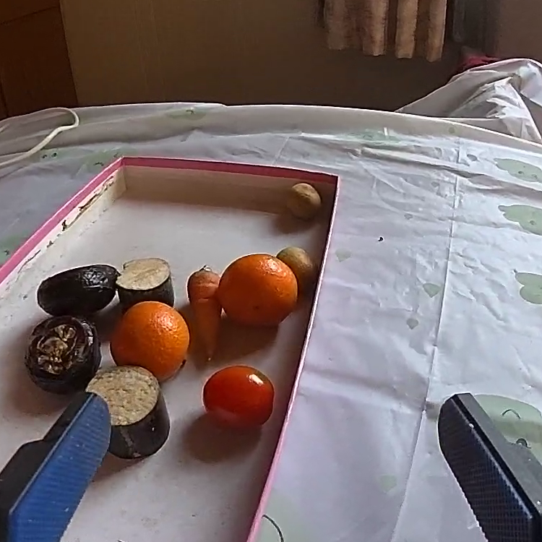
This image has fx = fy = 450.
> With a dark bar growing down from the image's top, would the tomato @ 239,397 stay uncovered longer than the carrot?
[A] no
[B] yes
[B] yes
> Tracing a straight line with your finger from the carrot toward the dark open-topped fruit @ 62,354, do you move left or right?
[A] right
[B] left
[B] left
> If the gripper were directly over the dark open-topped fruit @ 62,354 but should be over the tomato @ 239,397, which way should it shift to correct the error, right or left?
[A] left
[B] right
[B] right
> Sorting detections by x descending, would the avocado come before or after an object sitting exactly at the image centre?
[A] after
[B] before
[A] after
